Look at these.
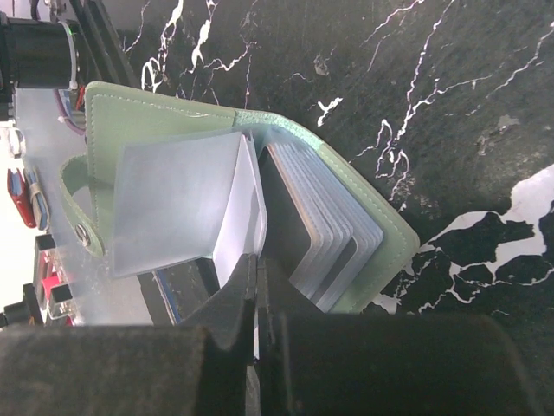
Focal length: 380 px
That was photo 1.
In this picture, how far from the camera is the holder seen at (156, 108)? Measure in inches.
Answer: 6.3 inches
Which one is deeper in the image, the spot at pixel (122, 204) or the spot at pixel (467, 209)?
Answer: The spot at pixel (122, 204)
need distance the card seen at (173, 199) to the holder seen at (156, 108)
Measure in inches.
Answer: 1.6 inches
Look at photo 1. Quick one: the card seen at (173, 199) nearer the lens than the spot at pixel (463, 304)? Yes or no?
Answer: No
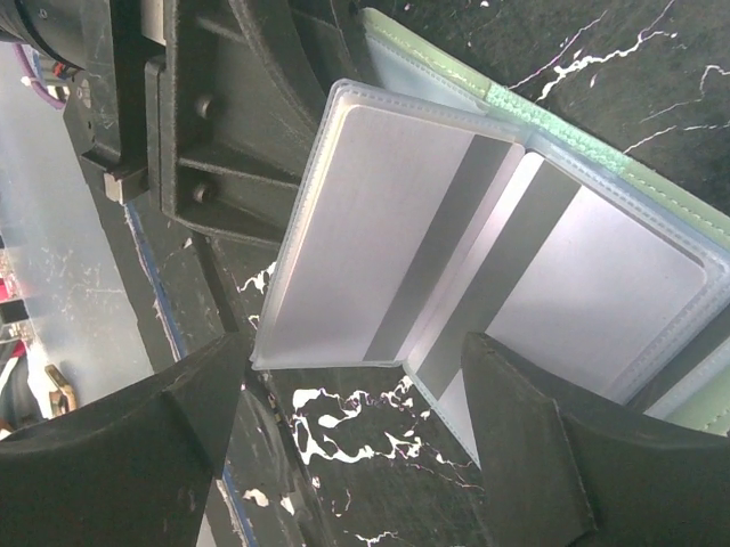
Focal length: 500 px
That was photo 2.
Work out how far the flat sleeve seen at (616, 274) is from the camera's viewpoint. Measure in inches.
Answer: 4.6 inches
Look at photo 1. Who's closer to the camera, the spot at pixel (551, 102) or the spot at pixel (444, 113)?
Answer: The spot at pixel (551, 102)
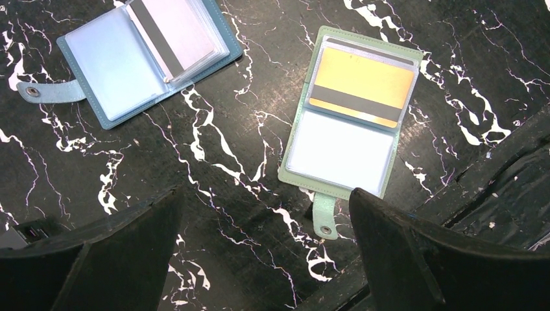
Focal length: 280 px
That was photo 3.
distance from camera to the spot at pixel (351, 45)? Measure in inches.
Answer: 10.3 inches
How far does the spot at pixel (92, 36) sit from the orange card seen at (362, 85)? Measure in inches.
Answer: 10.5 inches
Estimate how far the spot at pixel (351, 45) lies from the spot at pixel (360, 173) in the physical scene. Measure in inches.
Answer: 4.8 inches
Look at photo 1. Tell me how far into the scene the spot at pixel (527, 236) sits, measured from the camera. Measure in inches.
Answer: 4.3 inches
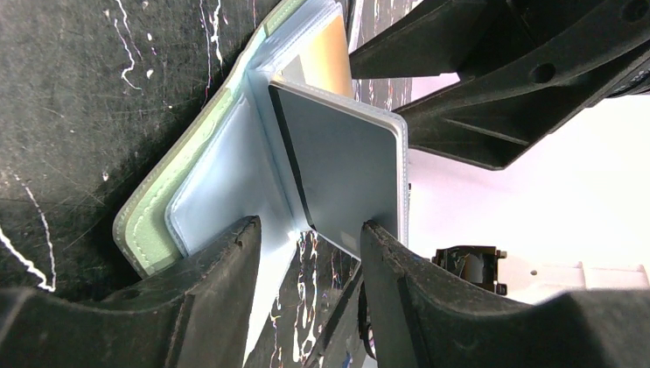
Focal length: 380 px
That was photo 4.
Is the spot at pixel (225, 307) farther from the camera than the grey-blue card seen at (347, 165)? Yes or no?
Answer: No
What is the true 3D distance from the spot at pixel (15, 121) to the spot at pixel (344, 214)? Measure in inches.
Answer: 4.4 inches
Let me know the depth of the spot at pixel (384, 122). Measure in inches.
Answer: 4.3 inches
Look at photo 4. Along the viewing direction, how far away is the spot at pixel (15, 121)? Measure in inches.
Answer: 2.7 inches
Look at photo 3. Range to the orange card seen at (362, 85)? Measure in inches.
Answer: 10.3 inches
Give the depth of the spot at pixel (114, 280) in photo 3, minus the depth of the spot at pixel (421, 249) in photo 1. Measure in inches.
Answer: -2.1 inches
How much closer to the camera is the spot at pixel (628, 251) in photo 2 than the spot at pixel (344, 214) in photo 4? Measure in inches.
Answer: 1.5 inches
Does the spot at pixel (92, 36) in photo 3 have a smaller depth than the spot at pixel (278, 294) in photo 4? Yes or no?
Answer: No
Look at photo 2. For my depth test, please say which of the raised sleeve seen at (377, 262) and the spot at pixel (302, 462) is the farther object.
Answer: The spot at pixel (302, 462)
